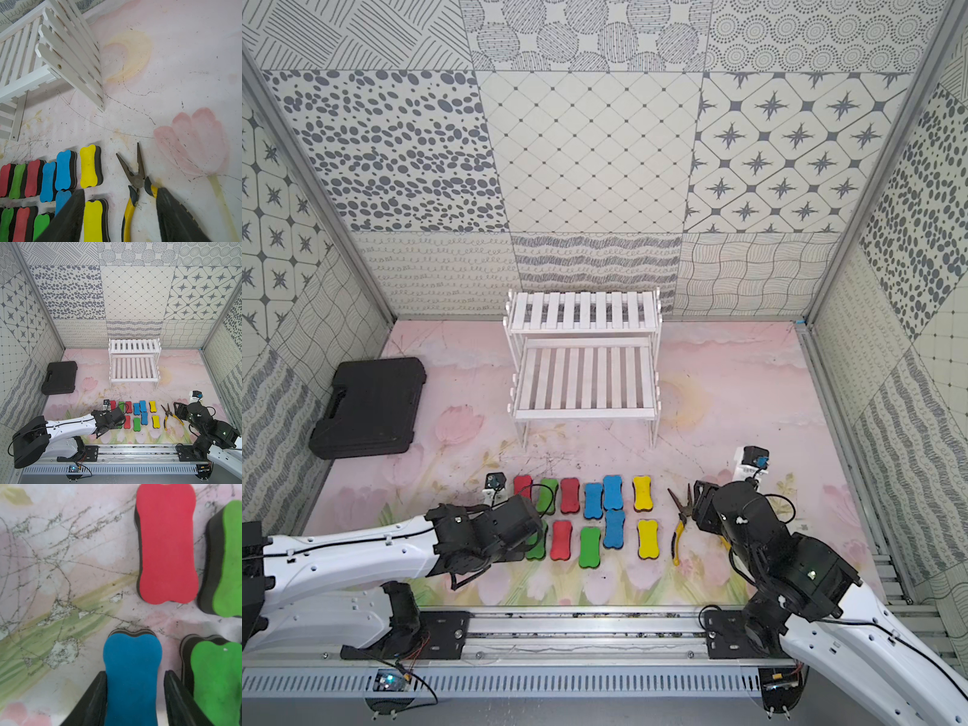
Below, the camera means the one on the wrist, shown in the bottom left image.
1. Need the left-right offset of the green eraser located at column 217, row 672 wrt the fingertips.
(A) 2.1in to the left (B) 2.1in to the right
B
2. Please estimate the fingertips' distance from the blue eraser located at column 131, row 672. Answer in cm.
1.1cm
